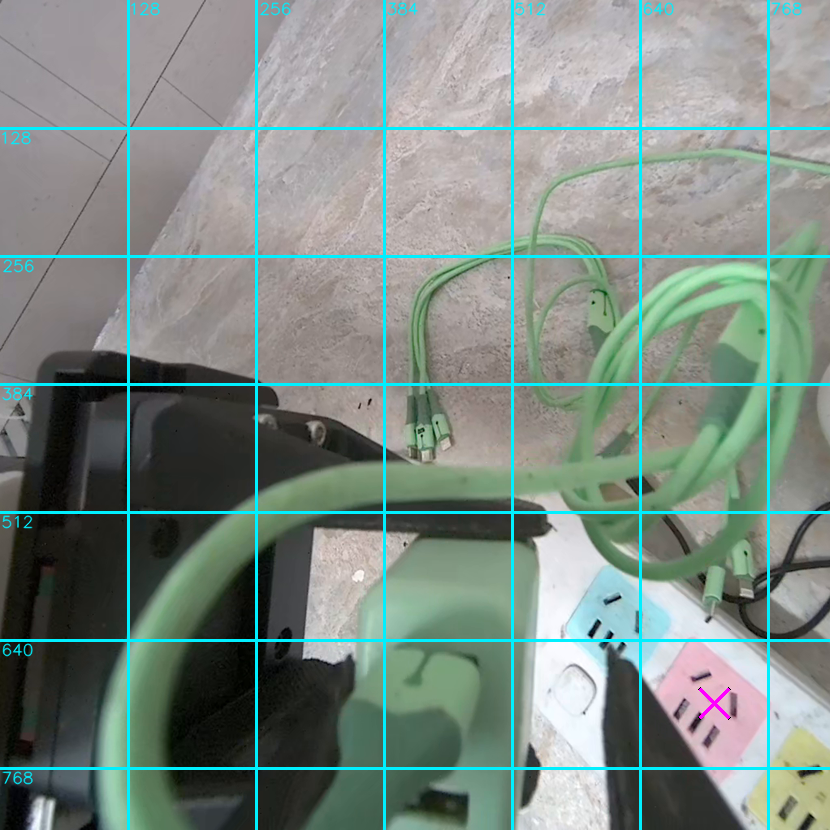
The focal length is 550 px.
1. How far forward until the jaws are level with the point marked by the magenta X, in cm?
That'd be 7.3 cm.
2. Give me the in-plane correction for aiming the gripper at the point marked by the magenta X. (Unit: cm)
9.1 cm right and 11.0 cm down in the end effector's frame.
